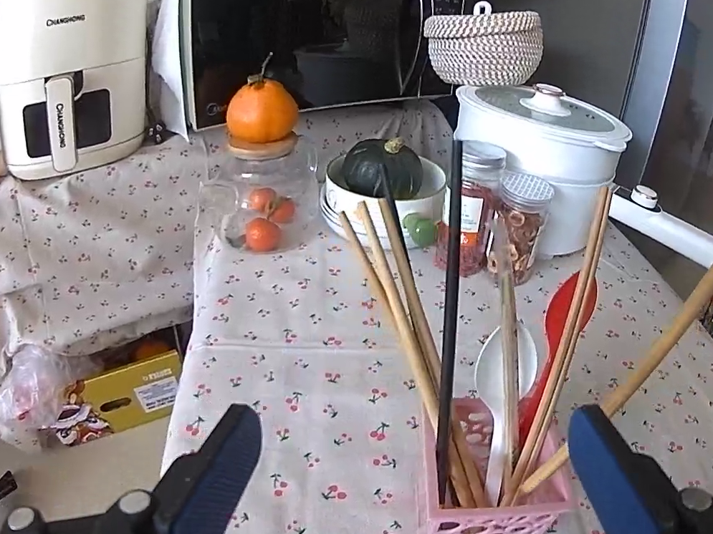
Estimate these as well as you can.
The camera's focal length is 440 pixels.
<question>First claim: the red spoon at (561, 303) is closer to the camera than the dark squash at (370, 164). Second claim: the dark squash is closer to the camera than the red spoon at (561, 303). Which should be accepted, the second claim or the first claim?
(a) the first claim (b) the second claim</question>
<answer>a</answer>
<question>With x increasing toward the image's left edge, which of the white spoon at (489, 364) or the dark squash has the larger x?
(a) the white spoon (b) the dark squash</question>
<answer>b</answer>
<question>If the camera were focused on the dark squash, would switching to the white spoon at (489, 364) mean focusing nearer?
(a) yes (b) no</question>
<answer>a</answer>
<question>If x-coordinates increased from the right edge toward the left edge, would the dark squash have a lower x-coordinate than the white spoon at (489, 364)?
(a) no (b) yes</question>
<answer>a</answer>
